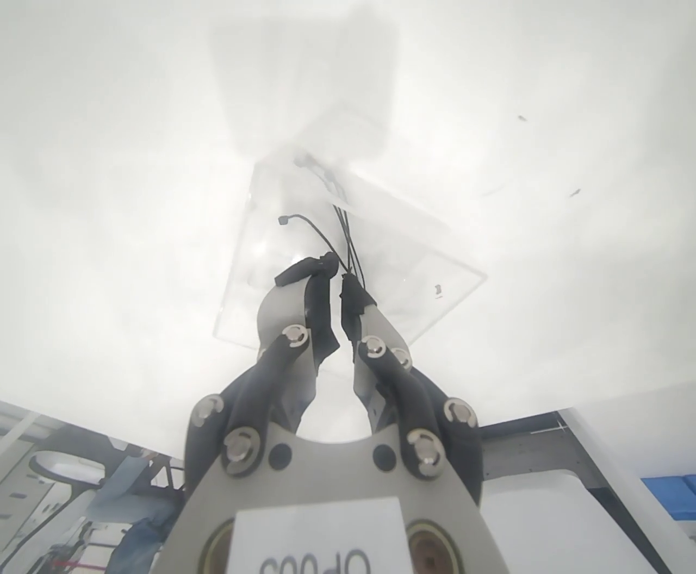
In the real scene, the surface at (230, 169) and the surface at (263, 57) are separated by 46 mm, point to point.
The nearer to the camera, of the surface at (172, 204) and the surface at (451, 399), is the surface at (451, 399).
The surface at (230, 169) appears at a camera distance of 117 mm.
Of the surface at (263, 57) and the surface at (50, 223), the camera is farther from the surface at (50, 223).
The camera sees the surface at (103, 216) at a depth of 137 mm.
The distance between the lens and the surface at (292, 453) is 60 mm.
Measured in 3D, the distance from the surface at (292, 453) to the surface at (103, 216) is 164 mm.
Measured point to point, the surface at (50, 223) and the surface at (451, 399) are 225 mm apart.
